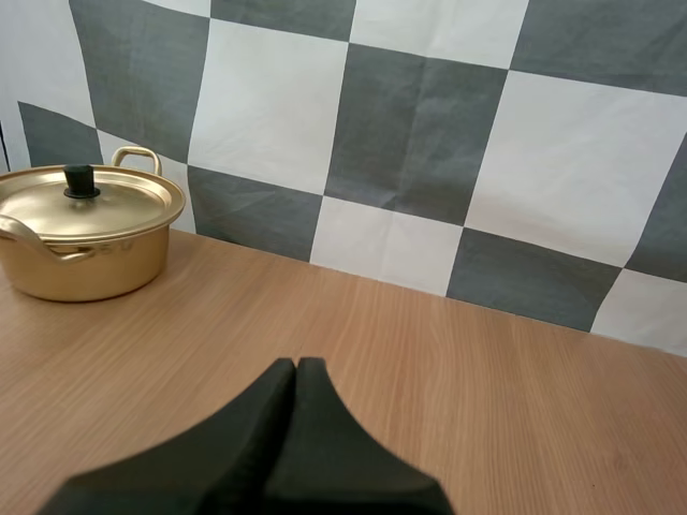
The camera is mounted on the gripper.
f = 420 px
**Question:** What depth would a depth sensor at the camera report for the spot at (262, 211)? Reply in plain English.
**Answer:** The spot at (262, 211) appears at a camera distance of 47.5 cm.

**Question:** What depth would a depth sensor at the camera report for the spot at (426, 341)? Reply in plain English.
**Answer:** The spot at (426, 341) appears at a camera distance of 38.3 cm.

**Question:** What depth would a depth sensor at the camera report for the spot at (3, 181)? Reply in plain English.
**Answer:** The spot at (3, 181) appears at a camera distance of 36.9 cm.

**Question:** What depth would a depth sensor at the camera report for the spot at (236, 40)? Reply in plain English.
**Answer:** The spot at (236, 40) appears at a camera distance of 43.6 cm.

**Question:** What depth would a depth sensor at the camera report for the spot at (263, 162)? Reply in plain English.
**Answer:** The spot at (263, 162) appears at a camera distance of 46.4 cm.

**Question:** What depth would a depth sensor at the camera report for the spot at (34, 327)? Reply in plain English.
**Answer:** The spot at (34, 327) appears at a camera distance of 31.8 cm.

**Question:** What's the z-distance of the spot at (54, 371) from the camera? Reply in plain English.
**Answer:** The depth of the spot at (54, 371) is 28.4 cm.

